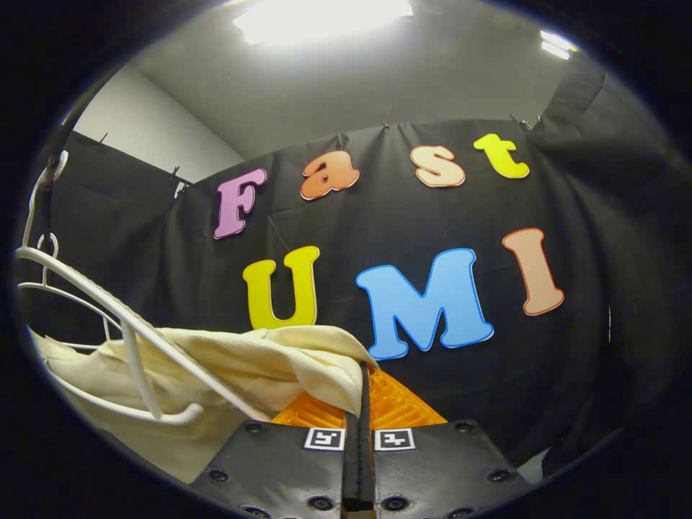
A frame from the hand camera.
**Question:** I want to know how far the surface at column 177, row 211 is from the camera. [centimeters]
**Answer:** Somewhere near 96.2cm.

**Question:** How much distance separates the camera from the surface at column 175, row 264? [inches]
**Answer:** Maybe 33.0in.

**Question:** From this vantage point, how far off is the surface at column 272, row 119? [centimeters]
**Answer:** About 189.4cm from the camera.

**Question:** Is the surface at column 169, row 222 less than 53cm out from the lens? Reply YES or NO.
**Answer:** NO

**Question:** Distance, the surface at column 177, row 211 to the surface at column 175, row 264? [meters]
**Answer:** Somewhere around 0.355m.

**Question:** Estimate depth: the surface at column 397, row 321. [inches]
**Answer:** It's 21.1in away.

